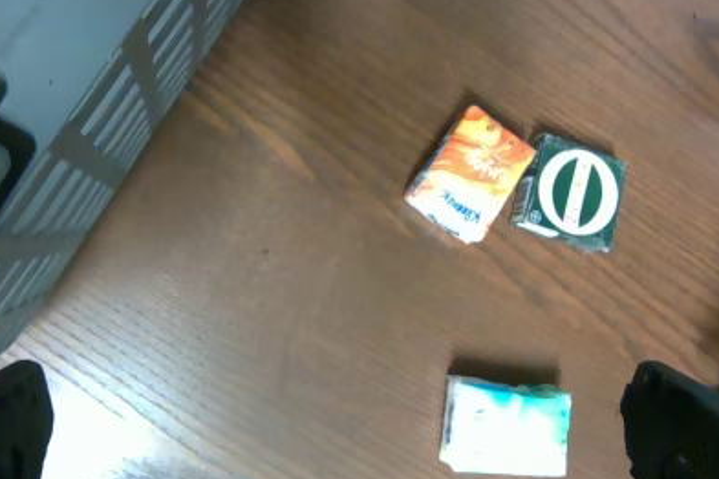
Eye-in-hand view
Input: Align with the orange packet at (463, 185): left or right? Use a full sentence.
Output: In the photo, the orange packet at (463, 185) is found to the right of the gripper.
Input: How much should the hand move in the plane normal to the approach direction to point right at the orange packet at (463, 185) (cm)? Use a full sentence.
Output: The in-plane displacement from the gripper axis to the orange packet at (463, 185) amounts to 8.2 centimetres right and 8.9 centimetres down.
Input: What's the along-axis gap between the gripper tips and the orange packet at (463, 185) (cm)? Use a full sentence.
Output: The approach-axis offset between the TCP and the orange packet at (463, 185) is 26.2 centimetres.
